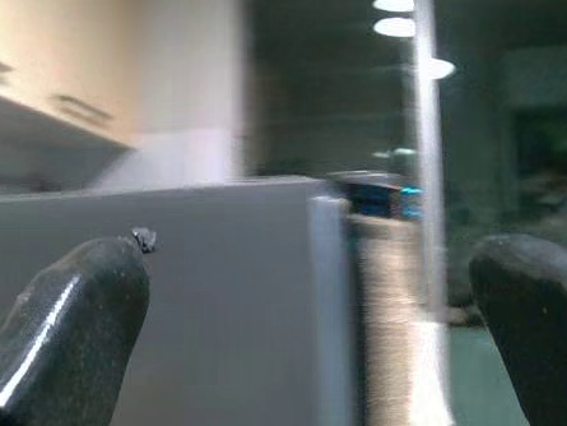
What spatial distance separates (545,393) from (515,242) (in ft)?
0.079

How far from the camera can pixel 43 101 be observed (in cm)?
84.1

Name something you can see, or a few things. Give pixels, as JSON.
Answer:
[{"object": "grey fridge", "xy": [200, 328]}]

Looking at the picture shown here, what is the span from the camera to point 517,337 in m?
0.085

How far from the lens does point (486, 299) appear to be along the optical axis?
94 millimetres

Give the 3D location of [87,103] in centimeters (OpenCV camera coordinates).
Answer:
(-35.6, -19.6, 92.6)

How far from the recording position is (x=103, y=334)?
0.077m

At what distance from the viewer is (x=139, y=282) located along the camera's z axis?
91mm

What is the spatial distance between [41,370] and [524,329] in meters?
0.070

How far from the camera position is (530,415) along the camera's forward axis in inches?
3.27

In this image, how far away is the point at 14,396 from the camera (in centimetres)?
5.7

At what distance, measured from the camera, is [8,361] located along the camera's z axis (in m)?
0.059

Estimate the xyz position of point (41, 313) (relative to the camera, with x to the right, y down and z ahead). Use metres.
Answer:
(-0.031, 0.013, 0.065)

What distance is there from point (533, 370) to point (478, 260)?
0.88 inches

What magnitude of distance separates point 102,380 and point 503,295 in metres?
0.066
